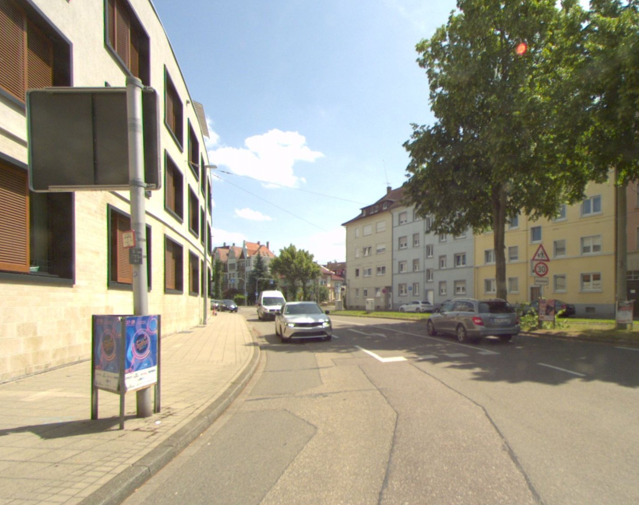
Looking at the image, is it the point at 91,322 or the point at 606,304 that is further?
the point at 606,304

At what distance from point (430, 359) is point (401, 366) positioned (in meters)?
0.90

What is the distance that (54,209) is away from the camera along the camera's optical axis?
32.2 feet

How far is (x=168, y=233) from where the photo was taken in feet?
54.3

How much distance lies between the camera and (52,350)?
29.4ft

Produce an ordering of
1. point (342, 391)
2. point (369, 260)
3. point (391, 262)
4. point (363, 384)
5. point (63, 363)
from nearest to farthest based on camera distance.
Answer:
point (342, 391) < point (363, 384) < point (63, 363) < point (391, 262) < point (369, 260)

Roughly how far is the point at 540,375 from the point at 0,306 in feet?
31.4

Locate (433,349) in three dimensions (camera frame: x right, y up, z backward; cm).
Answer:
(346, -286, -1130)

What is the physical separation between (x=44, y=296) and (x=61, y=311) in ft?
1.78

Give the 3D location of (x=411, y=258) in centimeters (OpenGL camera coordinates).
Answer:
(1194, -72, -4936)

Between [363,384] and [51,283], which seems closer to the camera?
[363,384]

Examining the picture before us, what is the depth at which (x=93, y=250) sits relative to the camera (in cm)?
1077

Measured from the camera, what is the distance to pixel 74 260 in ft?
32.7

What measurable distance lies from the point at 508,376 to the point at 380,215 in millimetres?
50680

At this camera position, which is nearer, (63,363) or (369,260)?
(63,363)

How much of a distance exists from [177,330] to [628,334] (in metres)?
16.7

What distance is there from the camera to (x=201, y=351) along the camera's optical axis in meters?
12.6

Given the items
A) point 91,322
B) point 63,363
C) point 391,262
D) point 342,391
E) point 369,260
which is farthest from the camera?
point 369,260

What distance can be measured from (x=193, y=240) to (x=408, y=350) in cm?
1367

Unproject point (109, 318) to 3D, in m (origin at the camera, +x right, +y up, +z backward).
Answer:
(-5.07, -1.75, -11.35)

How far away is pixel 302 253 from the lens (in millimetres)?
81030

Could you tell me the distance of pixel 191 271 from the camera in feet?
71.6

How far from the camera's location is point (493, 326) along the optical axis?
10254 millimetres
